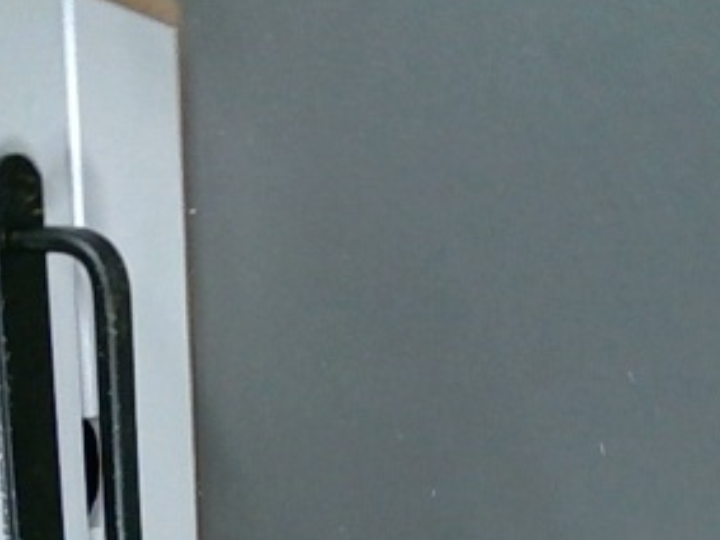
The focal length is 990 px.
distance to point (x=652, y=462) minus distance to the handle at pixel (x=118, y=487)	0.140 m.
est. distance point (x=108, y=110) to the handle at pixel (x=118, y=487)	0.139 m.
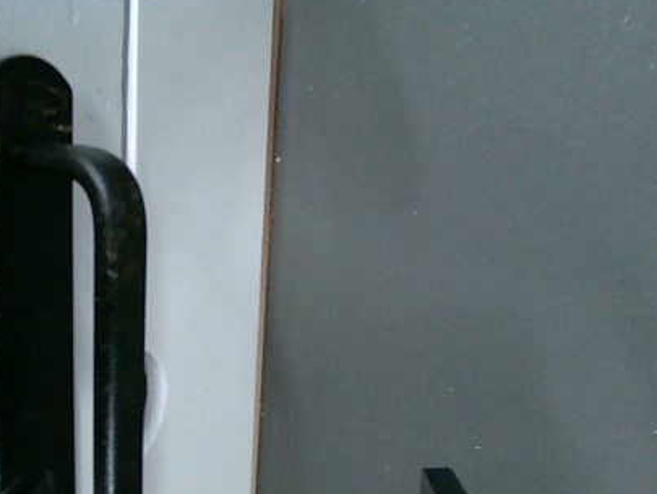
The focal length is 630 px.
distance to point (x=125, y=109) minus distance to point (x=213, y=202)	-0.060 m.
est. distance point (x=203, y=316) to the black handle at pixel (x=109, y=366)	0.105 m.
